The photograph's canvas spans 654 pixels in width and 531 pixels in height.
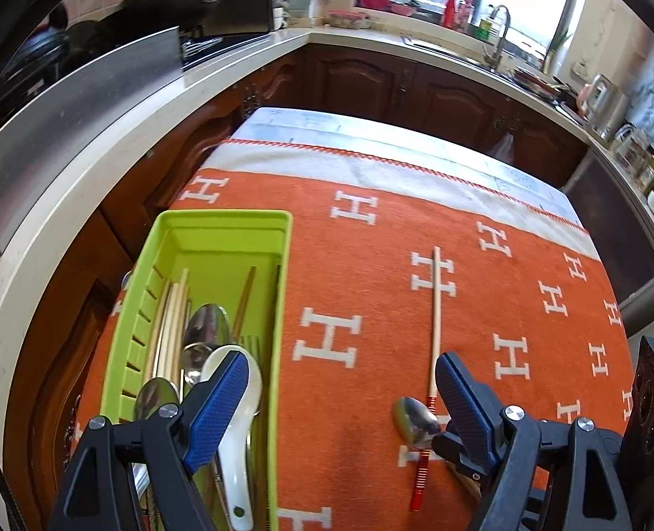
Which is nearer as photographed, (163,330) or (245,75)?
(163,330)

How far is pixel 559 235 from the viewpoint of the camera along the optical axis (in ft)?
1.079

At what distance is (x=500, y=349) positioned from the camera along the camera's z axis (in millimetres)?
211

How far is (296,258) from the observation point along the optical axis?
24.7 centimetres

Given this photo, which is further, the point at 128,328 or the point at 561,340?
the point at 561,340

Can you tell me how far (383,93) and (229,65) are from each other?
61.0 centimetres

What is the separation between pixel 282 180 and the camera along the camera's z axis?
30.9cm

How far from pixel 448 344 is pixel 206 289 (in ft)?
0.687

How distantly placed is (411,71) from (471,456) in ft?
3.117

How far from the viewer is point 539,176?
837mm

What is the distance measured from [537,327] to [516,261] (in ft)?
0.286

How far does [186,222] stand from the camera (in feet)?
0.705

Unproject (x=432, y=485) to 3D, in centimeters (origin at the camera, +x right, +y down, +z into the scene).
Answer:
(7.5, 15.8, 14.3)

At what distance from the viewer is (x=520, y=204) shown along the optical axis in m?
0.351

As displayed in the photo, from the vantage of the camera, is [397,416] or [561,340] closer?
[397,416]

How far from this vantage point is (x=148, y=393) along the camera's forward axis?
0.145 meters

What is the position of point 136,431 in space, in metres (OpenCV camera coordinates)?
(-0.061, 0.050, 0.060)

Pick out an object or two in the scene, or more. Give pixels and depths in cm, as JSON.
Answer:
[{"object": "glossy white ceramic soup spoon", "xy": [236, 432], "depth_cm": 14.6}, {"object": "pale wooden chopstick", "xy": [437, 310], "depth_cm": 22.5}, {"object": "slotted plastic utensil tray", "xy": [232, 222], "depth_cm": 21.8}, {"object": "woven table blanket", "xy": [376, 301], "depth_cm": 22.9}]
